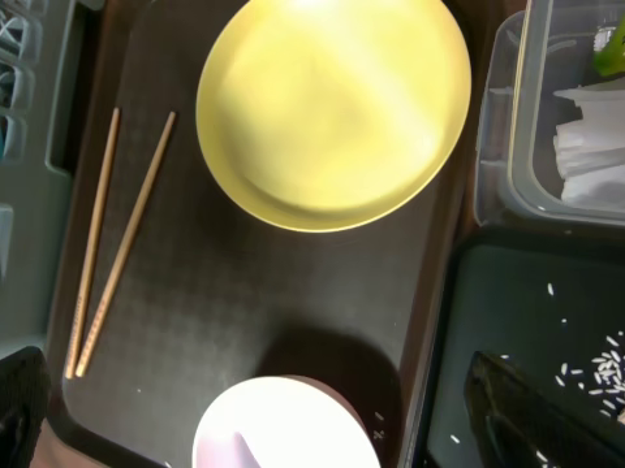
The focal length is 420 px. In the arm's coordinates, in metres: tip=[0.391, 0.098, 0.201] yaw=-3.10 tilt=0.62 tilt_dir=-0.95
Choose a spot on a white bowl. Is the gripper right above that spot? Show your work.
White bowl: at (279, 423)
Where the gripper would land: (361, 306)
Offset right in the picture ≈ -0.057 m
Offset up in the picture ≈ -0.084 m
Picture right, in the arm's axes = (cos(yaw), sin(yaw)) = (cos(-3.10), sin(-3.10)) = (-0.999, -0.042)
Picture up, in the arm's axes = (-sin(yaw), cos(yaw)) = (0.042, -0.999)
Move = offset right × picture right + offset up × picture up = -0.057 × (-0.999, -0.042) + (-0.084) × (0.042, -0.999) = (0.053, 0.086) m
Goal = tip + move = (0.391, 0.098) + (0.053, 0.086) = (0.444, 0.184) m
Distance to move = √(0.053² + 0.086²) = 0.101 m
Lined up (within 0.02 m)? 0.101 ≥ 0.02, so no
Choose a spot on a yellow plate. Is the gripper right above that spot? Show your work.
Yellow plate: at (335, 89)
Where the gripper would land: (361, 306)
Offset right in the picture ≈ -0.016 m
Offset up in the picture ≈ 0.154 m
Picture right, in the arm's axes = (cos(yaw), sin(yaw)) = (cos(-3.10), sin(-3.10)) = (-0.999, -0.042)
Picture up, in the arm's axes = (-sin(yaw), cos(yaw)) = (0.042, -0.999)
Move = offset right × picture right + offset up × picture up = -0.016 × (-0.999, -0.042) + 0.154 × (0.042, -0.999) = (0.022, -0.153) m
Goal = tip + move = (0.391, 0.098) + (0.022, -0.153) = (0.413, -0.055) m
Distance to move = √(0.022² + (-0.153)²) = 0.155 m
Lined up (within 0.02 m)? 0.155 ≥ 0.02, so no
